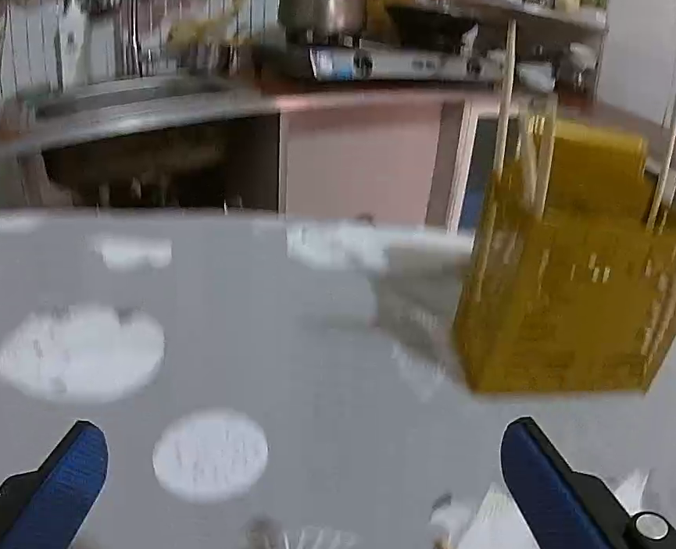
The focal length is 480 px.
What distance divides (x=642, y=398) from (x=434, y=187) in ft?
3.957

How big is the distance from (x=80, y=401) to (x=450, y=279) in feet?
0.971

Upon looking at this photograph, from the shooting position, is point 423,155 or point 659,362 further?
point 423,155

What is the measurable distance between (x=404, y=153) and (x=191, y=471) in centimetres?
119.2

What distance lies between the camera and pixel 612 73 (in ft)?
5.270

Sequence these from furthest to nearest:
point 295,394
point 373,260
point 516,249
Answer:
point 373,260 → point 295,394 → point 516,249

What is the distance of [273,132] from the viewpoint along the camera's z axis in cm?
102.4

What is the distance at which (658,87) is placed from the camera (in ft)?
4.773

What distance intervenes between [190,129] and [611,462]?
3.187ft

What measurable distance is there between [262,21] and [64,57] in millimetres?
622

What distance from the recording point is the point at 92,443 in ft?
0.314

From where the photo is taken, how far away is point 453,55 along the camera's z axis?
51.11 inches

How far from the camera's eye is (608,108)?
152.1 cm

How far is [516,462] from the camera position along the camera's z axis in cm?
10.2

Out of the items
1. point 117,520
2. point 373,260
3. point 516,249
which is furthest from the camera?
point 373,260

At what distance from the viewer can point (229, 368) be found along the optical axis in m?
0.291

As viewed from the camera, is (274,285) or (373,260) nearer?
(274,285)

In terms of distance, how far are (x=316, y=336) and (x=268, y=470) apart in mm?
111

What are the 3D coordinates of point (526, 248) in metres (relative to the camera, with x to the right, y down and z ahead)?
(0.099, -0.014, 0.240)

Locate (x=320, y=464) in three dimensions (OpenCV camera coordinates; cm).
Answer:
(-0.8, 9.9, 23.8)

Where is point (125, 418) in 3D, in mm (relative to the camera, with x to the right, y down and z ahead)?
(-119, 81, 245)

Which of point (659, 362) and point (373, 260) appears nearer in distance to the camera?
point (659, 362)

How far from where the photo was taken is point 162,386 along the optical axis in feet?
0.888
